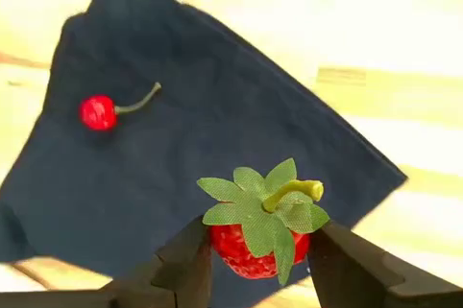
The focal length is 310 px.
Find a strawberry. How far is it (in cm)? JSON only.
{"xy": [264, 217], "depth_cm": 9.4}
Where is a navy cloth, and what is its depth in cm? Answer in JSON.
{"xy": [100, 195], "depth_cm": 21.5}
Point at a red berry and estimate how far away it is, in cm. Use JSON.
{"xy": [98, 115], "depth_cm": 19.5}
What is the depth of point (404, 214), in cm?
20.9
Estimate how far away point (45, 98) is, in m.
0.215
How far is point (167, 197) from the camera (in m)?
0.213
